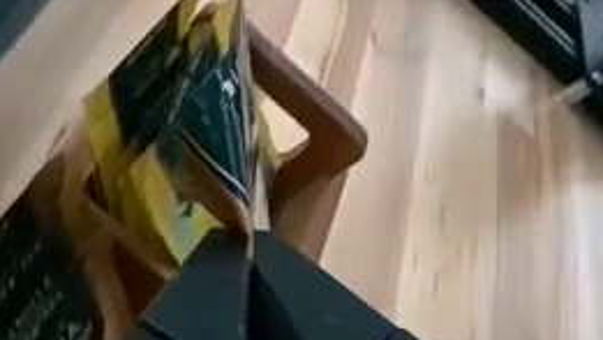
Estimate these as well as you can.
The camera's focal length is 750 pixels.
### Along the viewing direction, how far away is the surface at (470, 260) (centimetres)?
The depth is 37.6 centimetres.

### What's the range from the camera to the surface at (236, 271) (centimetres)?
Its depth is about 9.0 centimetres.

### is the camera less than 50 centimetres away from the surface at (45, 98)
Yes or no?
Yes

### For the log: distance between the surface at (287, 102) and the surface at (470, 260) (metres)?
Approximately 0.172 metres.

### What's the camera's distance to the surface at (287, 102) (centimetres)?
Its depth is about 23.9 centimetres.

